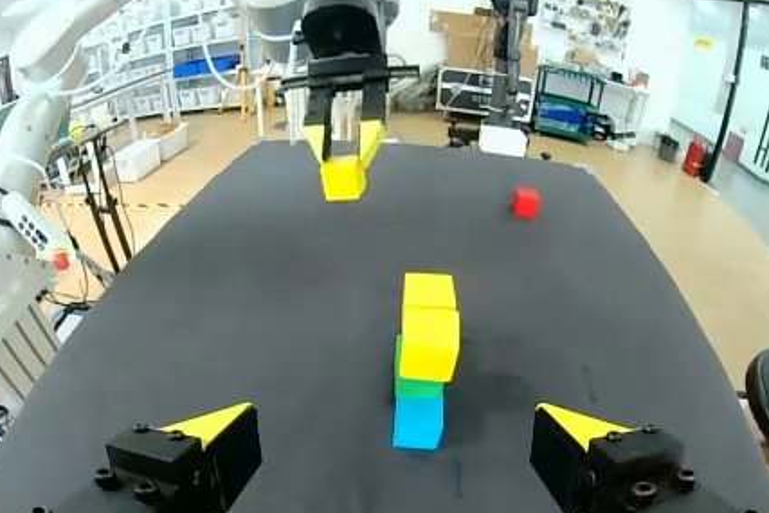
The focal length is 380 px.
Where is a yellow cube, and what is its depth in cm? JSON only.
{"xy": [431, 330], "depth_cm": 20.5}
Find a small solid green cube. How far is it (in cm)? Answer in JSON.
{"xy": [404, 387], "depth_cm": 23.4}
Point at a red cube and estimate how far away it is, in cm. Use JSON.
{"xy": [528, 200], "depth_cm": 49.3}
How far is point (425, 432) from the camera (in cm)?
22.6
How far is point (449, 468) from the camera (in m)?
0.227
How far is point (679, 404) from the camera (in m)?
0.264
